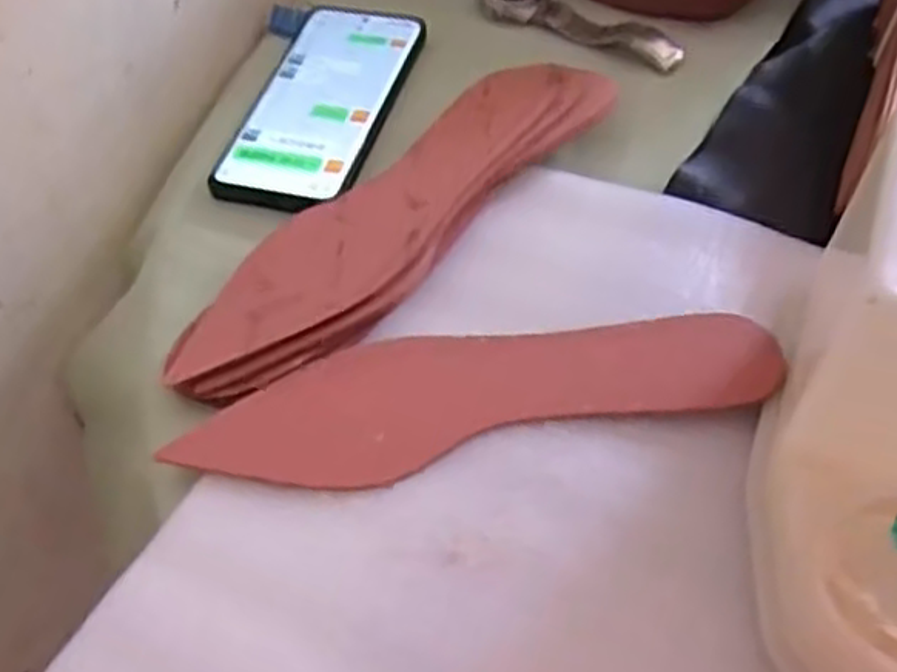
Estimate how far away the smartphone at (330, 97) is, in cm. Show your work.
Edges: (382, 12), (264, 207)
Actual size across the line of sight ~ 13.2 cm
Size in pixels = sqrt((382 - 264)**2 + (207 - 12)**2) = 228 px
Focal length ~ 970 px
Depth = focal length * actual size / size in pixels = 970 * 13.2 / 228 = 56.2 cm
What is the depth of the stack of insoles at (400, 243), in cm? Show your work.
Edges: (178, 394), (585, 70)
Actual size across the line of sight ~ 25.7 cm
Size in pixels = sqrt((585 - 178)**2 + (394 - 70)**2) = 520 px
Depth = focal length * actual size / size in pixels = 970 * 25.7 / 520 = 47.9 cm
